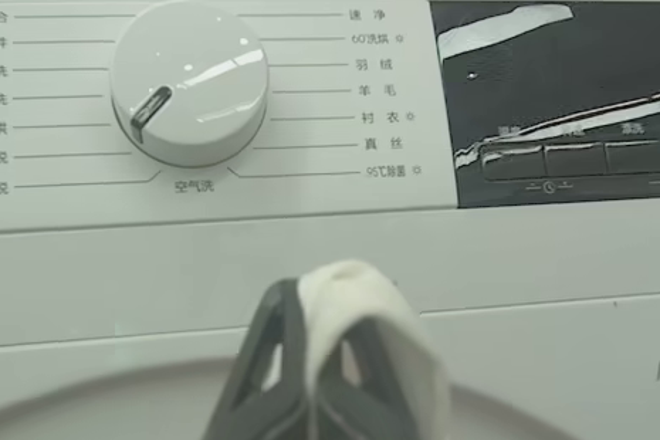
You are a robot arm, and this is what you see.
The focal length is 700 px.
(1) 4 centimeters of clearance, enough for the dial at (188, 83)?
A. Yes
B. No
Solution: B. No
